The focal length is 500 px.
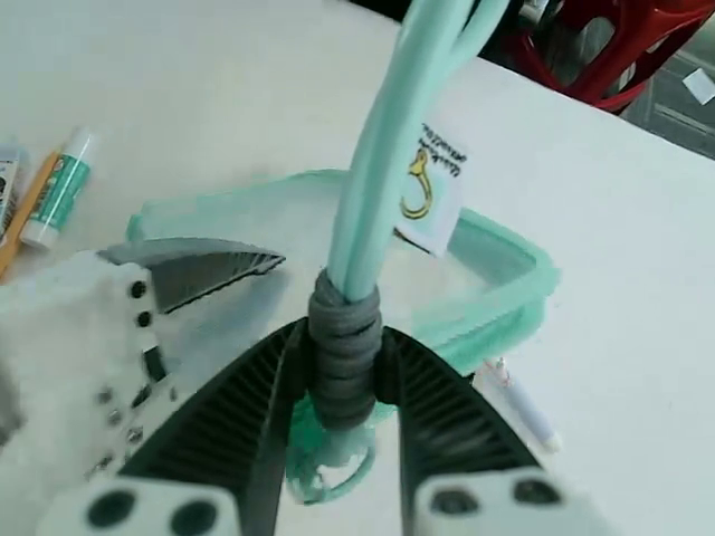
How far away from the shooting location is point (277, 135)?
372 millimetres

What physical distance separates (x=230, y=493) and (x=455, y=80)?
40.9 centimetres

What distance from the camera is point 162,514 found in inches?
2.80

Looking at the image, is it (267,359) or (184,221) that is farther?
(184,221)

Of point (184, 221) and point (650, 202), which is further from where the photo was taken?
point (650, 202)

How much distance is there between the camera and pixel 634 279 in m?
0.418

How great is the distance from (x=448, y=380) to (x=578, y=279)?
0.331 metres

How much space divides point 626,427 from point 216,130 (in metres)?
0.374

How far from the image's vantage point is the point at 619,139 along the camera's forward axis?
0.453 m

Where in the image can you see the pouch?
(505, 255)

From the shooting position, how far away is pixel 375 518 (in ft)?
1.064

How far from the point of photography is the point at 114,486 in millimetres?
77

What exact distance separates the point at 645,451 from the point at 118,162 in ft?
1.408

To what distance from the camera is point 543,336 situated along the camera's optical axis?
0.386 m

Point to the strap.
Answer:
(380, 168)

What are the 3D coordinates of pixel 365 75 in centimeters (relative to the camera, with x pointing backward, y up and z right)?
(-40.4, 15.5, -0.2)

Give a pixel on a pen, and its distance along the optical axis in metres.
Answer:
(525, 408), 0.364 metres

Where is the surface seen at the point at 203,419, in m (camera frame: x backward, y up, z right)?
(-0.095, -0.029, -0.031)

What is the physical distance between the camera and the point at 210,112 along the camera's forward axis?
365 millimetres

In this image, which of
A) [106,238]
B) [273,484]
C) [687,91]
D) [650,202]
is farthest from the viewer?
[687,91]
